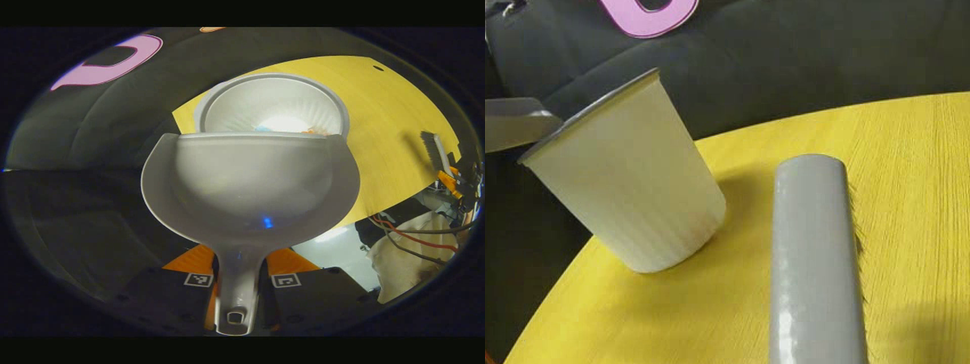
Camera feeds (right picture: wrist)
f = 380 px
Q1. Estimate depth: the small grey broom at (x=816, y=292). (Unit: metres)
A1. 0.108

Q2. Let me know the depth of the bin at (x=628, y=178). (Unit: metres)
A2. 0.330

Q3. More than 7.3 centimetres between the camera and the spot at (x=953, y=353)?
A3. Yes.

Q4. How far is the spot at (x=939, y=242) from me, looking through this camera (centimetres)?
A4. 24.7

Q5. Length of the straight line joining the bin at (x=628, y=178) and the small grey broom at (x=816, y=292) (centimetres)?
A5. 25.4

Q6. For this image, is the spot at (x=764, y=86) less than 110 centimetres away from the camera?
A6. Yes.

